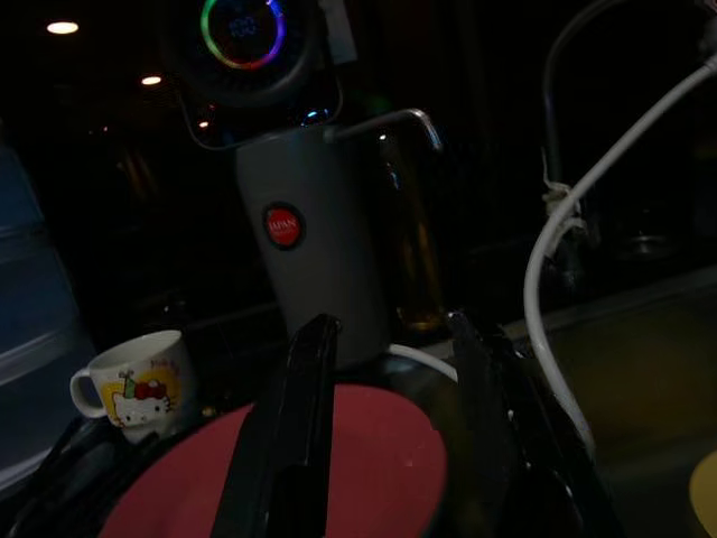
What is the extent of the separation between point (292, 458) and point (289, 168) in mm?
379

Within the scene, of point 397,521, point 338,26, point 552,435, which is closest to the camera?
point 552,435

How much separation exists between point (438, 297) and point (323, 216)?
7.07 inches

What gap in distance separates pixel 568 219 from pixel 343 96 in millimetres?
287

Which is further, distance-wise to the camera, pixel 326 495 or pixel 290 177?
pixel 290 177

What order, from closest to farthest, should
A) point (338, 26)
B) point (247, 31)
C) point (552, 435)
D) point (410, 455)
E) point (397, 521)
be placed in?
1. point (552, 435)
2. point (397, 521)
3. point (410, 455)
4. point (247, 31)
5. point (338, 26)

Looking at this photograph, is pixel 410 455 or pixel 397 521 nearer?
pixel 397 521

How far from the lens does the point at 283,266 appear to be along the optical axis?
450mm

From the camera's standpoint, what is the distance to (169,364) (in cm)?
41.9

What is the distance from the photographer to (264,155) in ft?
1.380

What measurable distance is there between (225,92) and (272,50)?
56mm

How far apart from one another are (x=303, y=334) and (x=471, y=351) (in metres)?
0.035

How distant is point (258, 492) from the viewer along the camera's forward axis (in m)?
0.062

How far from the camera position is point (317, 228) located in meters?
0.435

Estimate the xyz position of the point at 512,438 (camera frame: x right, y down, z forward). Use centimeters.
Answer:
(2.3, 2.6, 6.9)

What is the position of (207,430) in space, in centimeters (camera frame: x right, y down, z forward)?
(-12.5, 13.6, 37.2)

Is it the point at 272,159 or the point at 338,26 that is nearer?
the point at 272,159

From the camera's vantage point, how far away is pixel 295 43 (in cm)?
41.2

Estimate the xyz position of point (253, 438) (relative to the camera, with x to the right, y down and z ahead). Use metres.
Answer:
(-0.016, 0.027, 0.070)

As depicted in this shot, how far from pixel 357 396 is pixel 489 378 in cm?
30.4

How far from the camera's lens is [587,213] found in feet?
1.667

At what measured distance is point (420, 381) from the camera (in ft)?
1.556

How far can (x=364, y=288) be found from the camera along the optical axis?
0.469m
